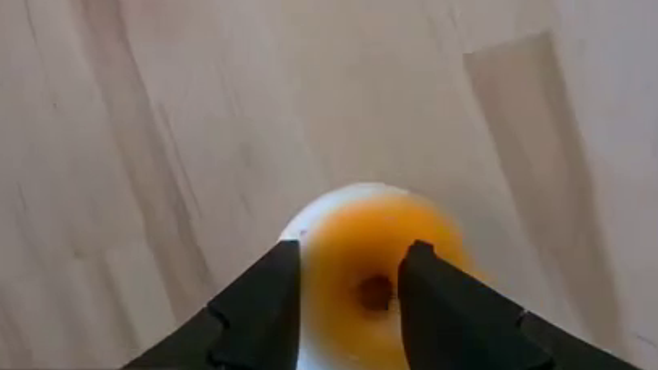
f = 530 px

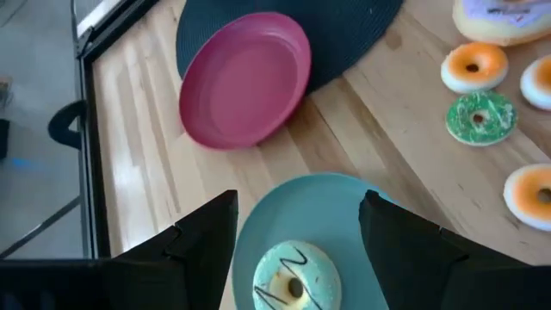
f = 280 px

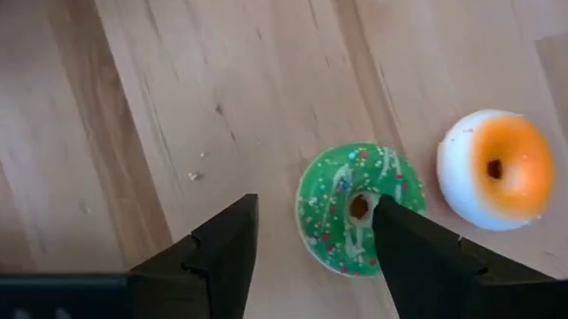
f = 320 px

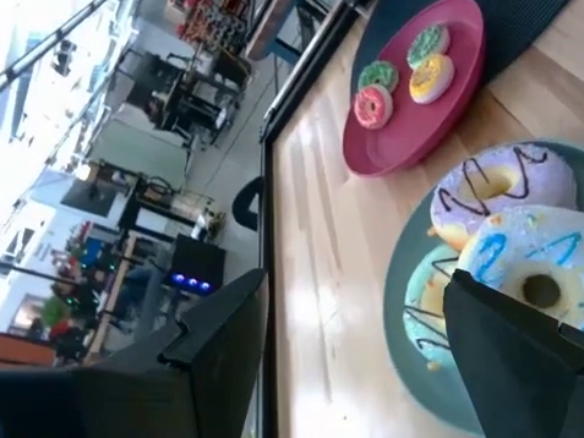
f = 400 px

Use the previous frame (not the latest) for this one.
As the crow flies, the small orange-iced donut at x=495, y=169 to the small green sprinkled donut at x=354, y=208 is 5.6 centimetres.
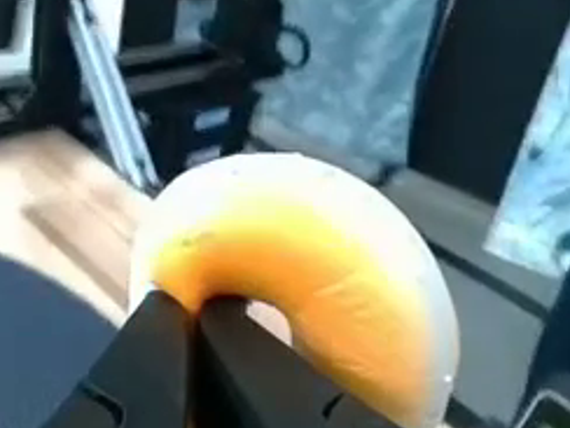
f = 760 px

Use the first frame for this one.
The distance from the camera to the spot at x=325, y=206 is 10.8 centimetres.
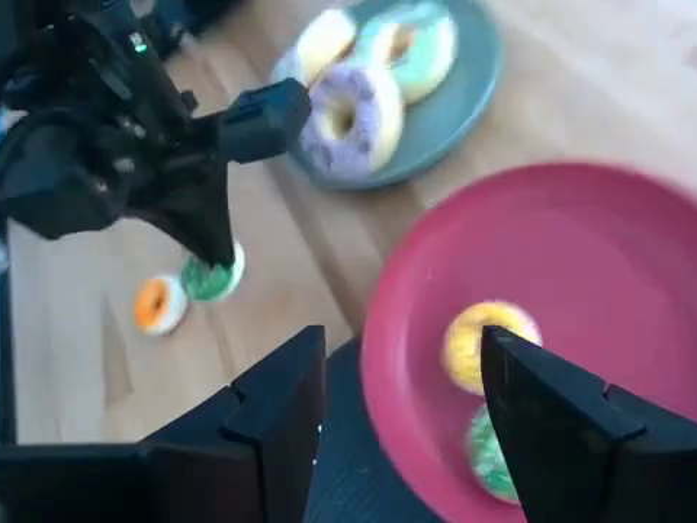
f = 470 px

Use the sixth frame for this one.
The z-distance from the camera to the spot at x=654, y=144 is 26.5 centimetres.
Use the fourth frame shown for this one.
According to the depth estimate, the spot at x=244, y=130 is 502.7 centimetres from the camera.
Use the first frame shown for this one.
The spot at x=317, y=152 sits 12.3 centimetres from the camera.
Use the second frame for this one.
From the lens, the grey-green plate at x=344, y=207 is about 27.3 centimetres away.
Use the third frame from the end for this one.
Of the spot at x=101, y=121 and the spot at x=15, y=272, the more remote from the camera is the spot at x=101, y=121.
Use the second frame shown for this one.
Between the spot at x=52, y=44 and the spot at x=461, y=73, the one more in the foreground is the spot at x=461, y=73.
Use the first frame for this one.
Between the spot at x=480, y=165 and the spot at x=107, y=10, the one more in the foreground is the spot at x=107, y=10.
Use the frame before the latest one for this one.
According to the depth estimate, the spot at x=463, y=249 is 226.6 centimetres from the camera.
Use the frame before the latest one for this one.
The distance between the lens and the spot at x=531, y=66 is 217.0 centimetres.
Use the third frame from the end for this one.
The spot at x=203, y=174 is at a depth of 500.0 centimetres.
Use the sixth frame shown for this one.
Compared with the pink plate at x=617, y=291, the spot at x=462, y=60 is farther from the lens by 10.3 centimetres.
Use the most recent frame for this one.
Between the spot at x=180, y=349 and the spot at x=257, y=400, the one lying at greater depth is the spot at x=180, y=349.
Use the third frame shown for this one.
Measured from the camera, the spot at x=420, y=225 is 8.1 centimetres away.
